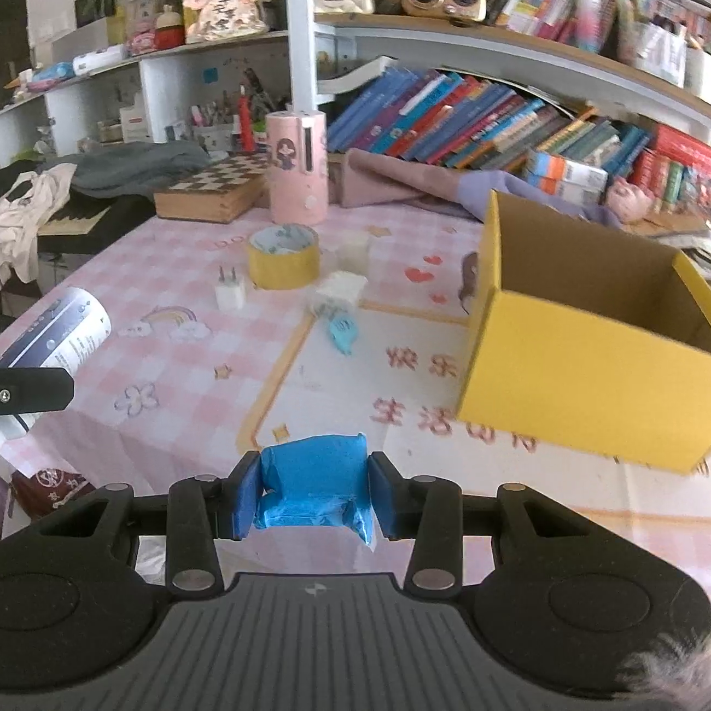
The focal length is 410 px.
- Tearing strips off a print of this image starting at its bottom, which of the crumpled blue packet located at [313, 482] or the yellow tape roll is torn away first?
- The crumpled blue packet
- Suppose I mirror this picture across its vertical axis. Would the white plug then appear on the right or left?
- Right
- If a point cloud filter discards everything nearer than a cutoff distance, which of the yellow tape roll or the crumpled blue packet located at [313, 482] could survive while the other is cut?
- The yellow tape roll
- After exchanging the positions of the white plug and the crumpled blue packet located at [313, 482], would the camera see the crumpled blue packet located at [313, 482] as the nearer of the two?
- No
- Would the horizontal pixel coordinate of the centre be larger than that of the chessboard box located at [212, 189]?
- Yes
